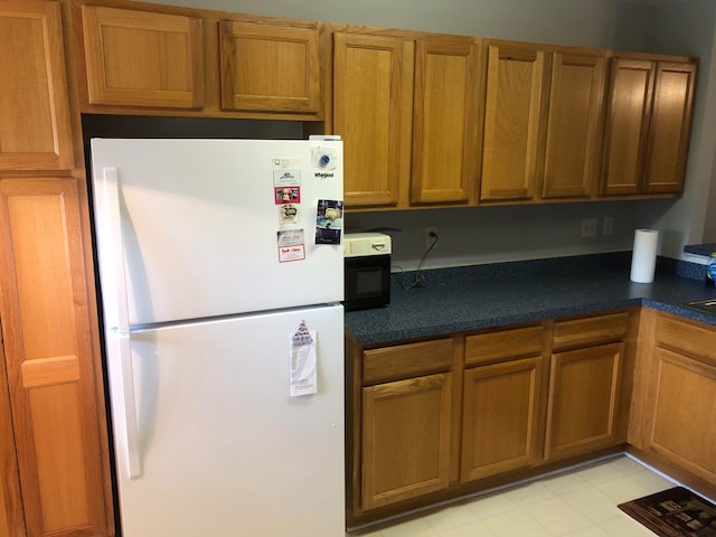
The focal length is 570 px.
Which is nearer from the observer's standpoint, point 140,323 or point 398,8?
point 140,323

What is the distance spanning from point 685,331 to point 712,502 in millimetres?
809

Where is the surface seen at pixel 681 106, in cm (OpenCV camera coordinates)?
(171, -86, 300)

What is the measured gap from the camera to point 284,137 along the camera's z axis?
252 cm

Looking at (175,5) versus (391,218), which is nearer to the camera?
(175,5)

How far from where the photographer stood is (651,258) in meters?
2.95

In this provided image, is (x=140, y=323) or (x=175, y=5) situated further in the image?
(x=175, y=5)

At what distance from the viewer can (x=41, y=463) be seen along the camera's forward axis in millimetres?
1984

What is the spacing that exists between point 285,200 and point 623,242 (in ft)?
8.02

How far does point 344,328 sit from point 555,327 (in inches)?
40.7

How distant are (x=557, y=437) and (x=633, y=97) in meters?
1.74

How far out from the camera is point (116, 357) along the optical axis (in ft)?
5.73

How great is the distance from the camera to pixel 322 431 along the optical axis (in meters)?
2.07

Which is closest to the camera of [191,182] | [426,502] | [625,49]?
[191,182]

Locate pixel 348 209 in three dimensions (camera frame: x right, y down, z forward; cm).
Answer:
(-4, -24, 236)

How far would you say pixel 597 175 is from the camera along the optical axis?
2.89 m

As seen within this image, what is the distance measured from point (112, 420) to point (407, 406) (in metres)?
1.12

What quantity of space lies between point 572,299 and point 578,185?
610 mm

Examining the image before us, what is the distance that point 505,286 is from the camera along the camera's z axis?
2916mm

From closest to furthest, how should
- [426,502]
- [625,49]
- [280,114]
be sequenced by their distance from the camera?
[280,114], [426,502], [625,49]

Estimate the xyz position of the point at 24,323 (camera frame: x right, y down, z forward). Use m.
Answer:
(-1.12, 0.18, 1.89)

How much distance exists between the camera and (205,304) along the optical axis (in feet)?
5.95

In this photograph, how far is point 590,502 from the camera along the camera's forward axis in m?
2.59
